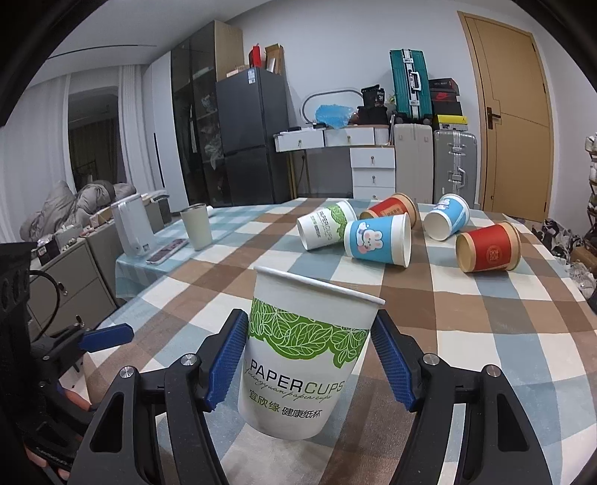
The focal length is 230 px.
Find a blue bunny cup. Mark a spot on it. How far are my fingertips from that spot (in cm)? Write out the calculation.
Where the fingertips would meet: at (310, 321), depth ≈ 12.9 cm
Blue bunny cup: at (382, 240), depth ≈ 27.9 cm
Forward = object depth − fingertip depth = 27.9 − 12.9 = 15.0 cm
Right of the fingertips ≈ 9.2 cm
Down from the fingertips ≈ -5.9 cm
Total distance = √(forward² + right² + down²) = √(15.0² + 9.2² + (-5.9)²) = 18.6 cm
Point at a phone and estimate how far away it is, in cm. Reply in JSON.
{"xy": [168, 250], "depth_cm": 67.5}
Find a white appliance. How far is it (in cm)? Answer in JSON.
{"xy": [137, 240], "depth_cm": 66.4}
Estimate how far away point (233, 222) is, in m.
0.857
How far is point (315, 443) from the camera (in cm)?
11.7
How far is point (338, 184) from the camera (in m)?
2.177
